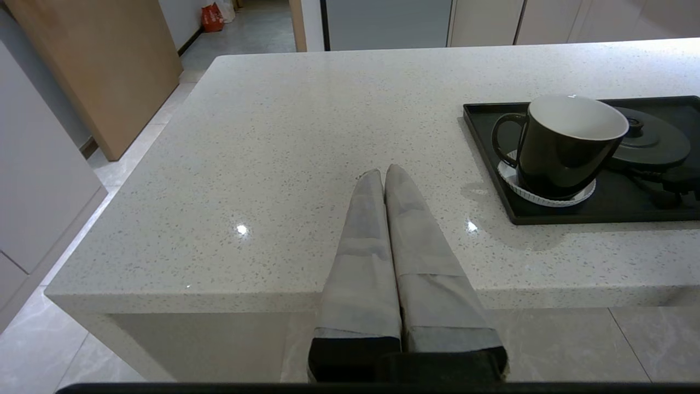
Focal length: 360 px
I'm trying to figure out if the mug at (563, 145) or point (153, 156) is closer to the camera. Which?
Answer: the mug at (563, 145)
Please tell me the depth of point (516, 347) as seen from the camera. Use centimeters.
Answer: roughly 113.8 centimeters
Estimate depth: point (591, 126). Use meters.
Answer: roughly 0.360 meters
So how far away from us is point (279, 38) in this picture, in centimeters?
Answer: roughly 354.5 centimeters
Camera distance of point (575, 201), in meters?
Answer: roughly 0.389 meters
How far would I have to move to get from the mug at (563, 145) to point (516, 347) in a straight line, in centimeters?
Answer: roughly 101.1 centimeters
